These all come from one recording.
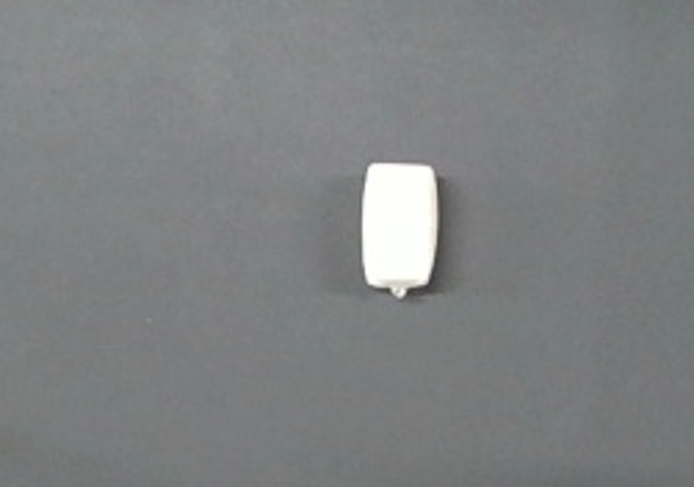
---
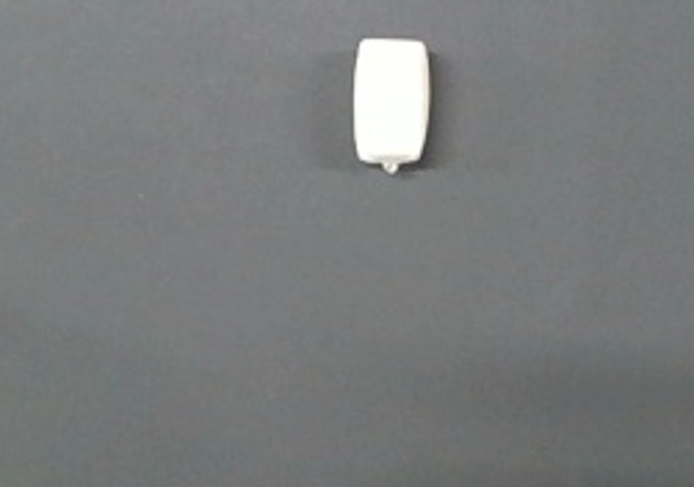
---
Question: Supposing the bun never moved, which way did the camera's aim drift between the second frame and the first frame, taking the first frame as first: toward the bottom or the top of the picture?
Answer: The bottom.

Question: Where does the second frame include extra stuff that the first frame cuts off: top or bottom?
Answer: Bottom.

